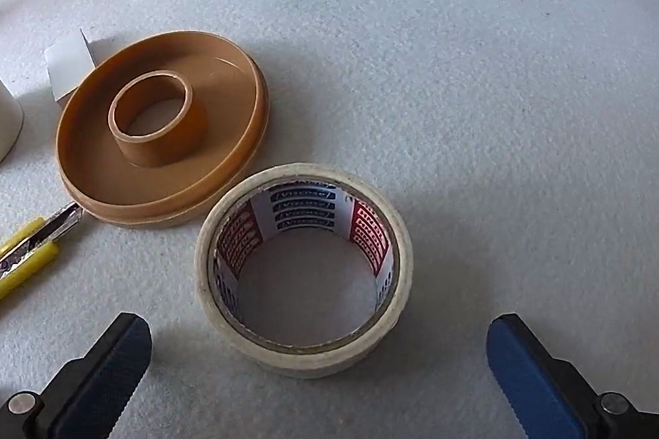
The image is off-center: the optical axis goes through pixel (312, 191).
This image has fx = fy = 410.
What are the coordinates, in cm, of the tape roll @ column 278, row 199 in a camera-centered frame with axes x right, y down, z forward?
(-1.1, 0.0, 10.9)

